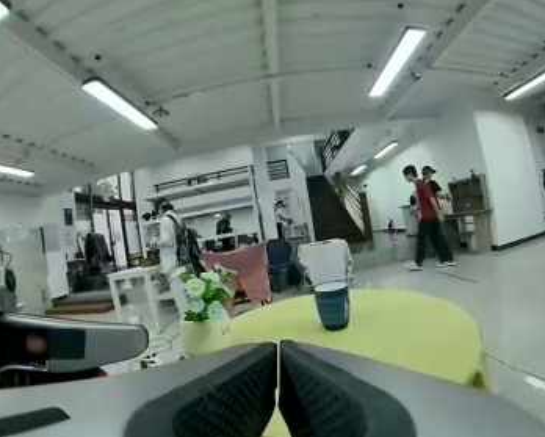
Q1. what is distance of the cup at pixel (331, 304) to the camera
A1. About 0.499 m.

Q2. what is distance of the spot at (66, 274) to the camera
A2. About 4.995 m.

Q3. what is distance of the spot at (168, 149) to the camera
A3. About 4.572 m.

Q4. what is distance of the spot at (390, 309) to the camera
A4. About 0.571 m.

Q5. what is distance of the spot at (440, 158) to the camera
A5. About 4.512 m.

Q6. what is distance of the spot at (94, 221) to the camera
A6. About 6.176 m.

